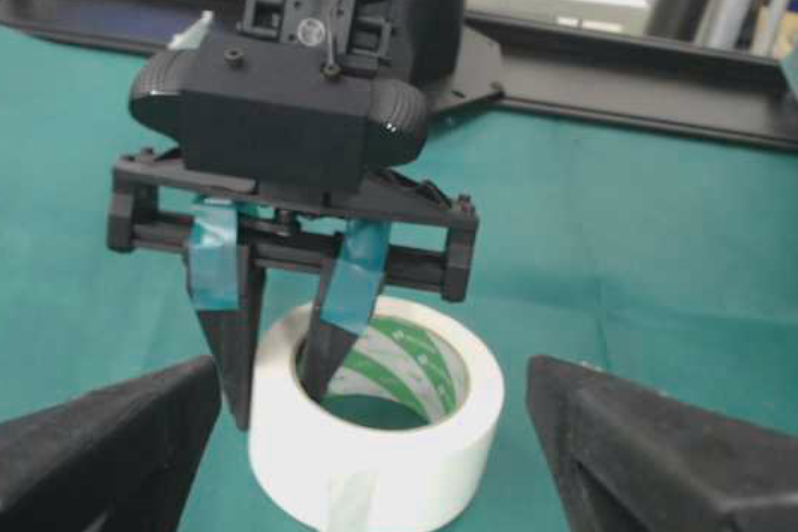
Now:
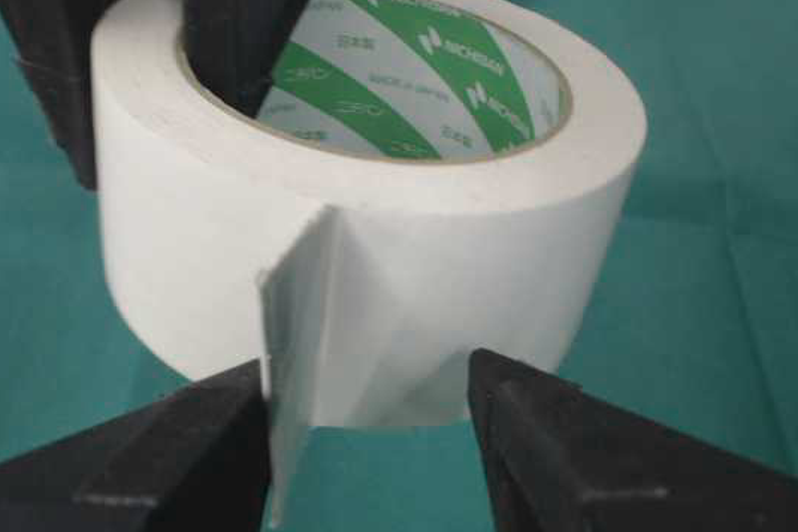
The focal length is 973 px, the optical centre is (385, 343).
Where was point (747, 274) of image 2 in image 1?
[613, 344]
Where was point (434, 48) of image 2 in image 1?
moved
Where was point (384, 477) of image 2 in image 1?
hidden
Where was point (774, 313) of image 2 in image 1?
[631, 372]
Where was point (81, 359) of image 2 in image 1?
[93, 372]
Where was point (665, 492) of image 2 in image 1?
on the gripper
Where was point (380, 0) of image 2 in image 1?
moved
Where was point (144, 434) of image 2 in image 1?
on the gripper
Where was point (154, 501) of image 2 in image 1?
on the gripper
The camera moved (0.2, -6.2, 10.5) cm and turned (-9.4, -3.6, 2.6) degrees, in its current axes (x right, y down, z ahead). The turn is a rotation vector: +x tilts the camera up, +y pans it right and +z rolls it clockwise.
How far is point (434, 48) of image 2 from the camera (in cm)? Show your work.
Same point in image 1: it moved, so can't triangulate
Estimated depth: about 19.9 cm
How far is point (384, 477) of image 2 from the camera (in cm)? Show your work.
Same point in image 1: hidden, so can't triangulate
Estimated depth: about 33.2 cm
